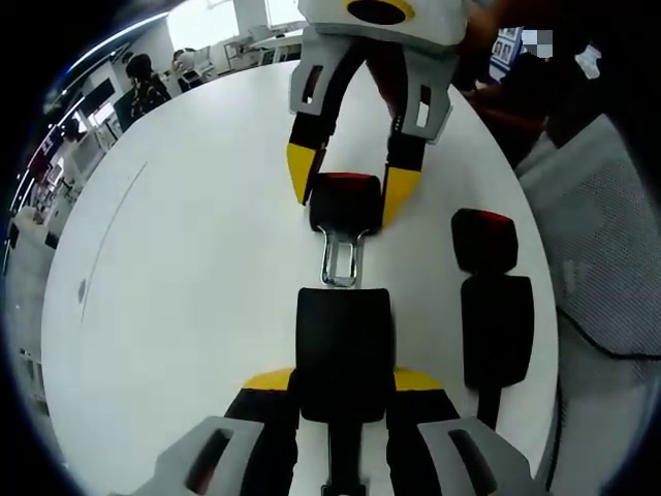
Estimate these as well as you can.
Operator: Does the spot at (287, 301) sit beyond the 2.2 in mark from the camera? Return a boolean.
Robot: True
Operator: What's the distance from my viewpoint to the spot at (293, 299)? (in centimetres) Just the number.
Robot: 14.0
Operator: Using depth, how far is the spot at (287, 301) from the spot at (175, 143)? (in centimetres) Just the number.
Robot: 33.8
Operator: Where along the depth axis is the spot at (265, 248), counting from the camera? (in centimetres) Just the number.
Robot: 15.6
